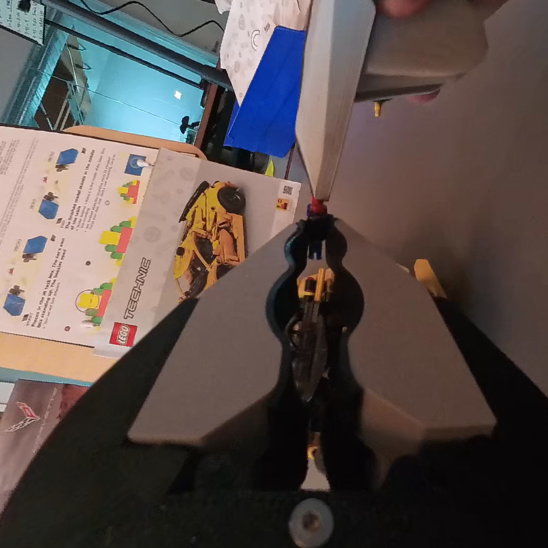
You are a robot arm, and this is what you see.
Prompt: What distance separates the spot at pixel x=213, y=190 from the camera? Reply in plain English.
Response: Its depth is about 51.3 centimeters.

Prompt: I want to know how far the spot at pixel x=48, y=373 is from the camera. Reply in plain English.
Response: Somewhere near 50.9 centimeters.

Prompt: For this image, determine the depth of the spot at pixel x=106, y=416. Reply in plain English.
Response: The depth is 7.2 centimeters.

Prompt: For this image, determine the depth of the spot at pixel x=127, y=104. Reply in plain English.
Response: That's 452.8 centimeters.

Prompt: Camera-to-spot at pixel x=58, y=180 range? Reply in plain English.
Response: Roughly 56.3 centimeters.

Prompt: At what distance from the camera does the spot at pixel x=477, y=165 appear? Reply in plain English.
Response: Somewhere near 19.6 centimeters.

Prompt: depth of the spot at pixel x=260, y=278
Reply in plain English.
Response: The spot at pixel x=260, y=278 sits about 10.4 centimeters away.

